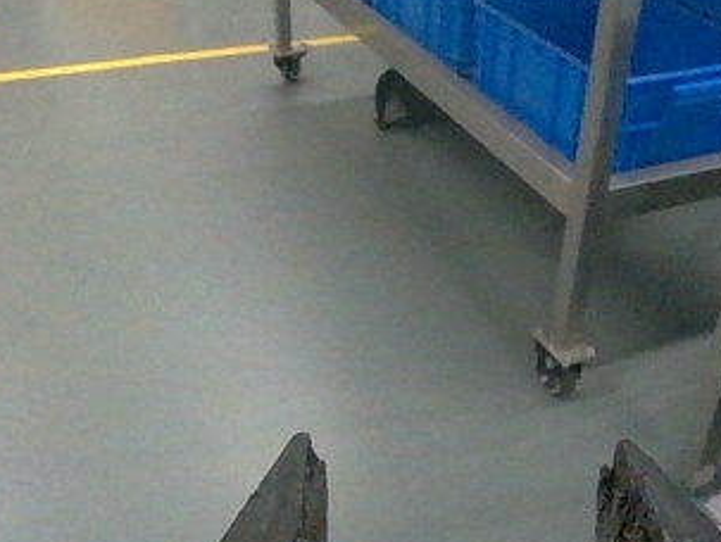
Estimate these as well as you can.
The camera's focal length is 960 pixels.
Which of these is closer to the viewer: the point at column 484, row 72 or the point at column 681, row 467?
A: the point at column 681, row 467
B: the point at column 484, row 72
A
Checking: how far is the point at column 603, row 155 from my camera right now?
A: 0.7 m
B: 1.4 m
B
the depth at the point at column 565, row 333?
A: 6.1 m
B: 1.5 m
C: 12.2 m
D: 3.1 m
B
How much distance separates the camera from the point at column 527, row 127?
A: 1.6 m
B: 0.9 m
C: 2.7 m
A
